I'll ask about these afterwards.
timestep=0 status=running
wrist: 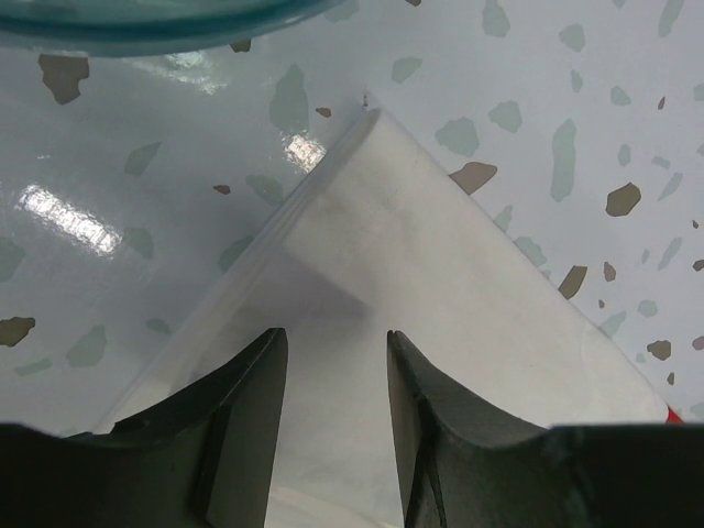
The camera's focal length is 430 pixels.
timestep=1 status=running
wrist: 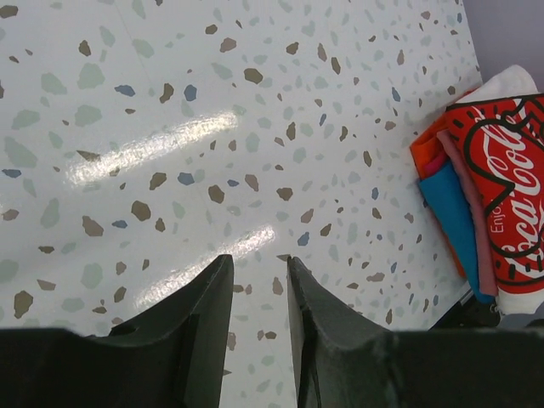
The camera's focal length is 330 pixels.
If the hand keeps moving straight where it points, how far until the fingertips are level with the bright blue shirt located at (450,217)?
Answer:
19.6 centimetres.
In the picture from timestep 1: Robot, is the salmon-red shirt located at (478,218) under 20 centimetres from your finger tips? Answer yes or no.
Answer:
No.
